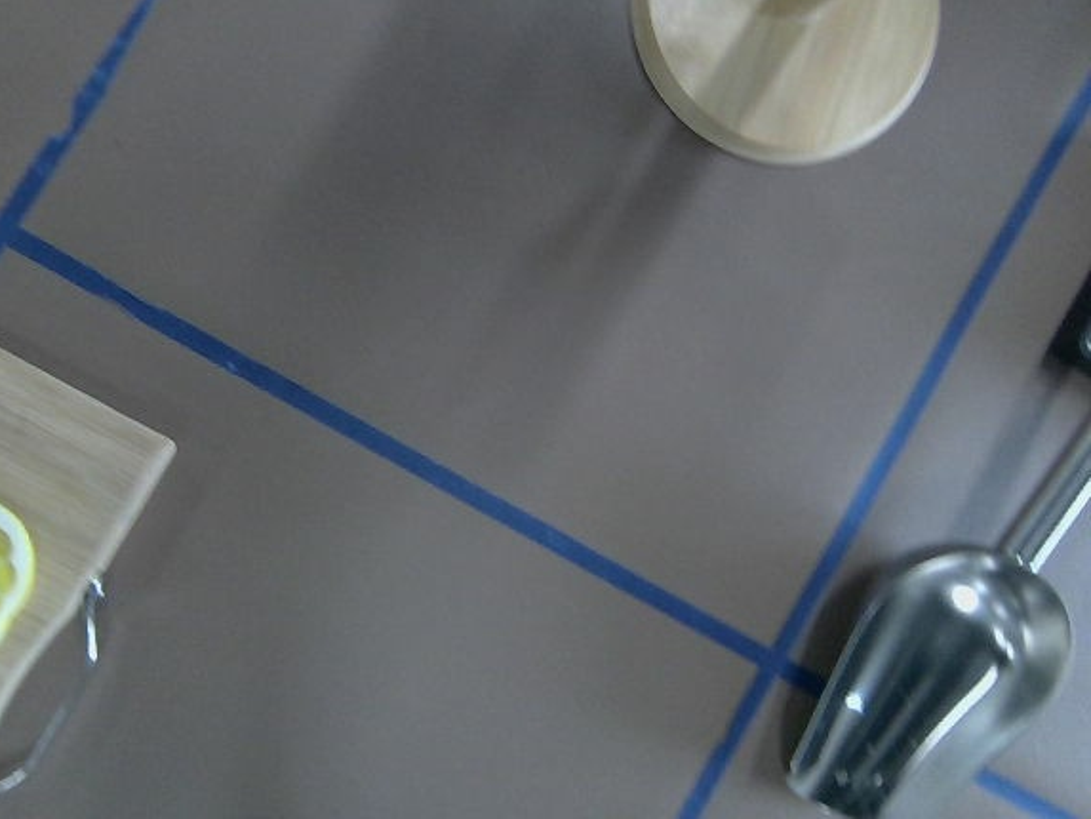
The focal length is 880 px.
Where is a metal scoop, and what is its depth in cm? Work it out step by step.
Pixel: (958, 648)
Opposite edges: (900, 566), (1041, 706)
Size in the image = √((1041 - 900)² + (706 - 566)²) = 199 px
Physical size ≈ 9.1 cm
Distance from the camera = focal length · physical size / size in the image = 880 · 9.1 / 199 = 40.2 cm
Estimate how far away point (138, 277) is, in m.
0.380
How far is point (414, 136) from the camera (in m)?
0.397
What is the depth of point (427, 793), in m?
0.394
